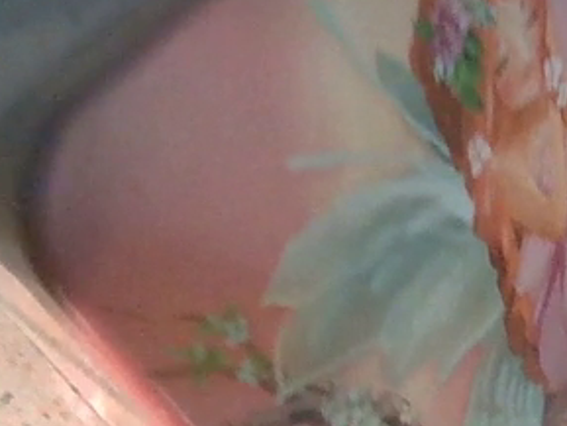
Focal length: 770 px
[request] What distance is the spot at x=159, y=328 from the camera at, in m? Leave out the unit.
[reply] 0.085
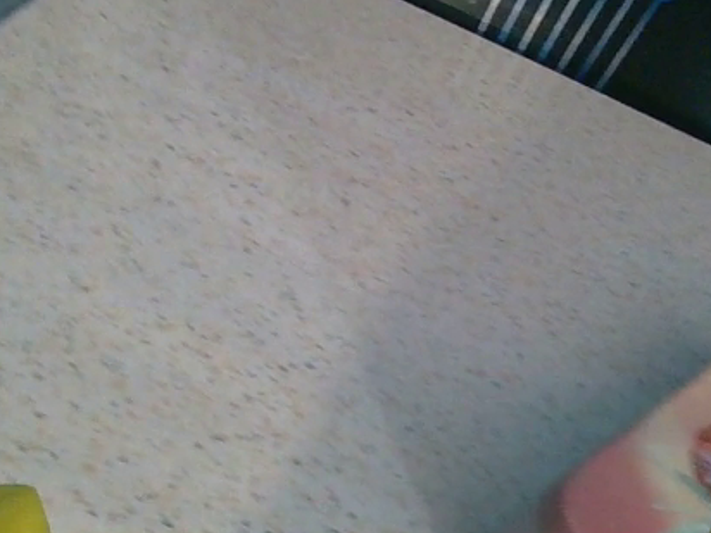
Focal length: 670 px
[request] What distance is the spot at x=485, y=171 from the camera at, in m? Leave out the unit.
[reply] 0.438
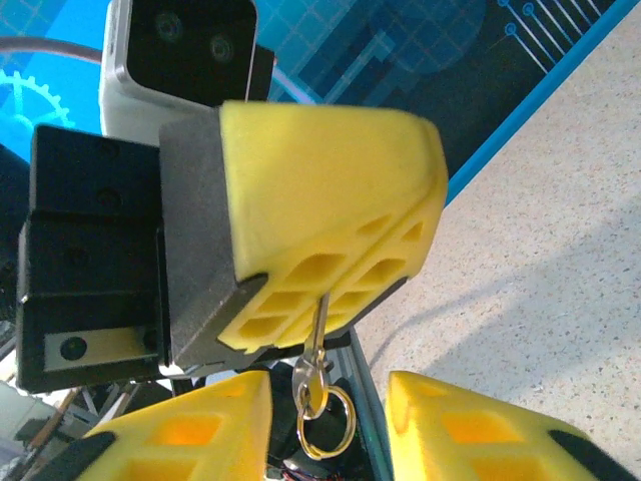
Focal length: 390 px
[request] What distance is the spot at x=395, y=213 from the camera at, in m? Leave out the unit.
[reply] 0.069
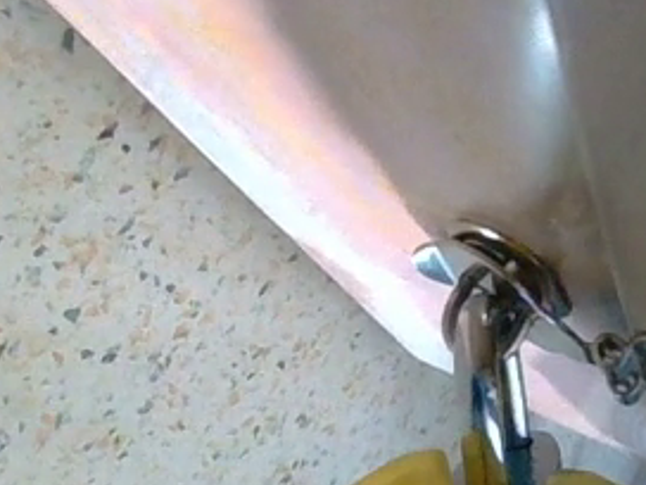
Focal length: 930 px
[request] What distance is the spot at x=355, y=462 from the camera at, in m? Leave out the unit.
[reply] 0.240
